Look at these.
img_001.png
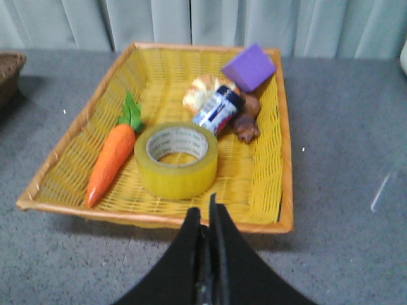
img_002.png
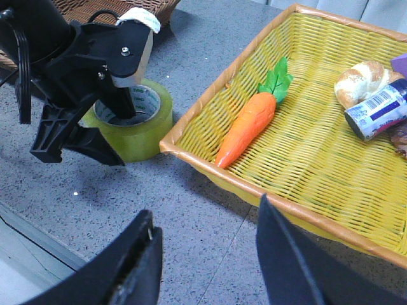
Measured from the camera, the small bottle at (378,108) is 38.3 cm away.
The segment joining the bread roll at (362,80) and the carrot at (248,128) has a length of 18.5 cm.
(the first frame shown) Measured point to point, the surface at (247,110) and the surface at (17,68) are 41.5 cm apart.
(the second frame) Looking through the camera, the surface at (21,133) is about 41.1 cm away.
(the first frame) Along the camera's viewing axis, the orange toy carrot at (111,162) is 41.6 cm out.
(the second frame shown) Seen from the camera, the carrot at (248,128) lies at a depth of 37.8 cm.
